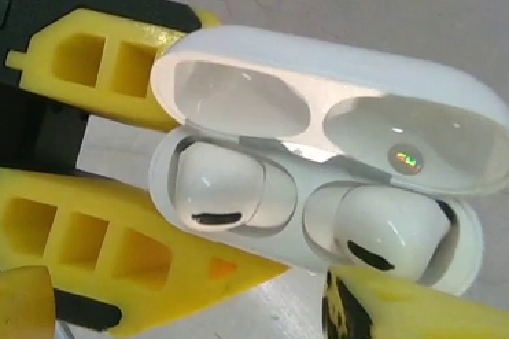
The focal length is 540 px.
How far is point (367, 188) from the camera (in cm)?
9.0
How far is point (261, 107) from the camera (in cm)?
9.5
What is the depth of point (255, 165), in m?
0.09
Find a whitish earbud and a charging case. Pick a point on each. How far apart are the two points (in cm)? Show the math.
Whitish earbud: at (227, 188), depth: about 9.1 cm
Charging case: at (345, 117), depth: about 8.8 cm
Offset in the image plane: about 2.3 cm
Depth offset = 9.1 - 8.8 = 0.3 cm
Straight-line distance = sqrt(offset in the image plane^2 + depth offset^2) = sqrt(2.3^2 + 0.3^2) = 2.3 cm
